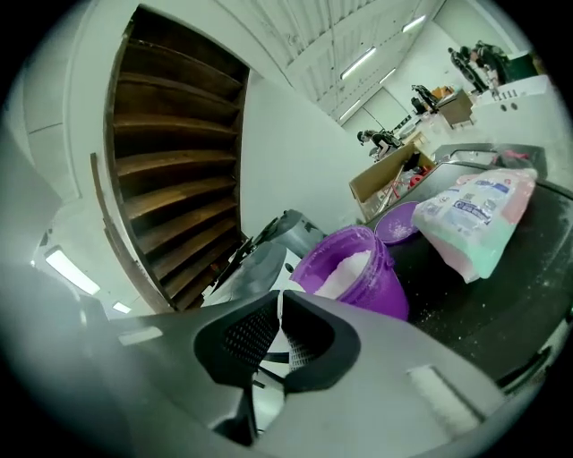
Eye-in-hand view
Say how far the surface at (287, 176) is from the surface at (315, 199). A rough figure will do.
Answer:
40 centimeters
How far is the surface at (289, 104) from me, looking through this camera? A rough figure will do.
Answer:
115 centimeters
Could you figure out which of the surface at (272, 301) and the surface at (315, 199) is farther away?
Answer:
the surface at (315, 199)
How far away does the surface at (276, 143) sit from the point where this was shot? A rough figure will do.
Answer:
134 centimeters
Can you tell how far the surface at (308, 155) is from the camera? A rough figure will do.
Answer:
130 centimeters
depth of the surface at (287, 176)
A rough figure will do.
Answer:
146 centimeters
